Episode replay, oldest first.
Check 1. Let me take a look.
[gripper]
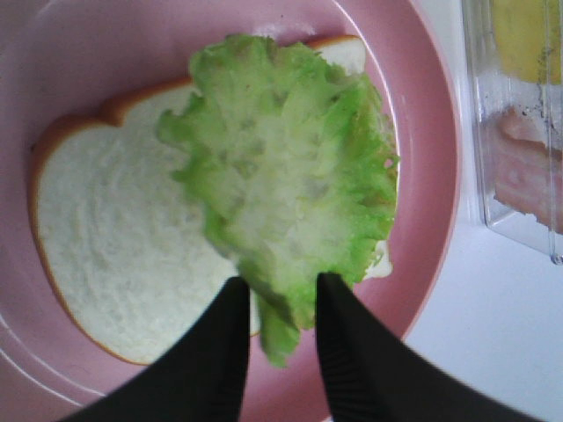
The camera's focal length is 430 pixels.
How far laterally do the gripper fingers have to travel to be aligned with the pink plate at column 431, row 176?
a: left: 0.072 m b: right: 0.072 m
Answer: b
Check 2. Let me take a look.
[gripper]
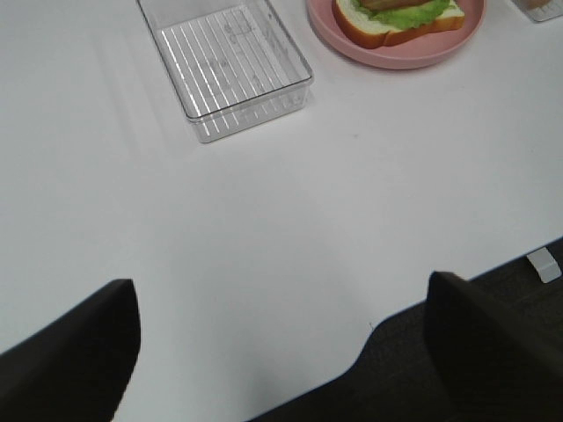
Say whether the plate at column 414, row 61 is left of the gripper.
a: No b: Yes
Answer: a
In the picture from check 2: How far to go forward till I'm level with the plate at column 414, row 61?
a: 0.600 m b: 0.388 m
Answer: b
